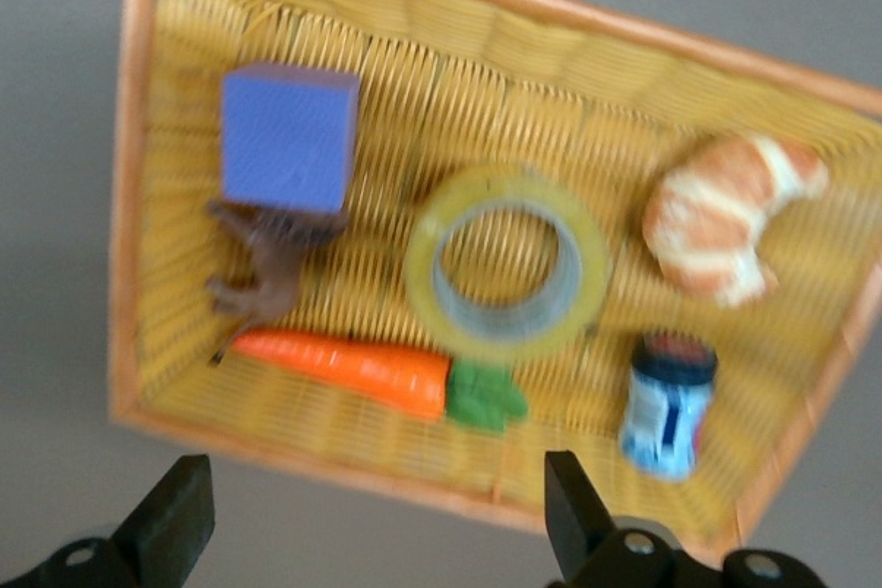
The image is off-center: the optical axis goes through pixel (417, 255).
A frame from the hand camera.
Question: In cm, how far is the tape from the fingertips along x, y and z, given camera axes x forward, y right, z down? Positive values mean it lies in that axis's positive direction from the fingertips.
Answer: [17.0, 7.5, -1.6]

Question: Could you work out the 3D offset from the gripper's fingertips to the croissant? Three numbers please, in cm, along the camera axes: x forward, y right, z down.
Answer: [13.1, 16.4, -8.2]

